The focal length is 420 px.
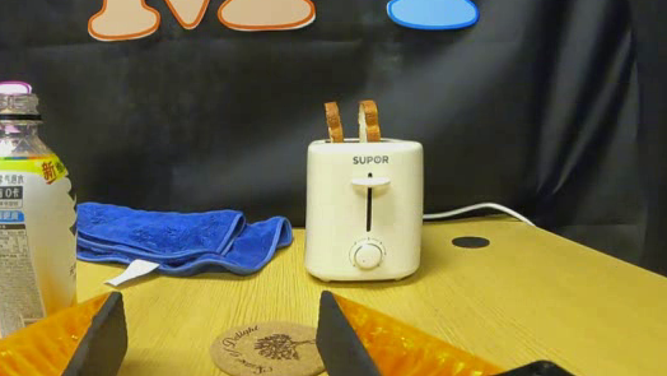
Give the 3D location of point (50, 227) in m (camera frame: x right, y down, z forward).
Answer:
(-0.133, 0.027, 0.163)

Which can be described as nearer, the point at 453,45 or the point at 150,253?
the point at 150,253

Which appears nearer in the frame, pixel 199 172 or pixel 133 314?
pixel 133 314

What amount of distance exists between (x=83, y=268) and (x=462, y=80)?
638mm

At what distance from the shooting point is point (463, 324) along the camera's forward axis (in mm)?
342

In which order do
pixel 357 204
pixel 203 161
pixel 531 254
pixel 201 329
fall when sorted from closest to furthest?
1. pixel 201 329
2. pixel 357 204
3. pixel 531 254
4. pixel 203 161

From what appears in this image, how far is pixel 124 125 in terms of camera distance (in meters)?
0.608

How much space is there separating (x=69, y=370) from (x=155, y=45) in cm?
62.6

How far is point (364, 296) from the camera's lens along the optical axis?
41.8cm

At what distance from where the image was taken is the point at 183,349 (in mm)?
295

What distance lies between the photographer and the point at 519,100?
0.650 metres

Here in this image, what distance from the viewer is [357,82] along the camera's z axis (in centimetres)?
63.4

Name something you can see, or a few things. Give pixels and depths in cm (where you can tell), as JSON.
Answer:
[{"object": "water bottle", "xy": [18, 228]}, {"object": "toaster", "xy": [364, 209], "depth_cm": 41.7}, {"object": "round coaster", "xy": [270, 353], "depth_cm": 29.7}, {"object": "blue towel", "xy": [180, 236], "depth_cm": 58.2}]

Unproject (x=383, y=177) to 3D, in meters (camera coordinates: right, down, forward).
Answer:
(0.051, -0.010, 0.407)

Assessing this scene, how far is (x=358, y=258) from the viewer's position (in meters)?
0.419

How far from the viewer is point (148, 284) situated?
1.390ft

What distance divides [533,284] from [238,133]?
1.634ft

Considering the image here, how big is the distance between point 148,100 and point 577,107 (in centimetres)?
75.5
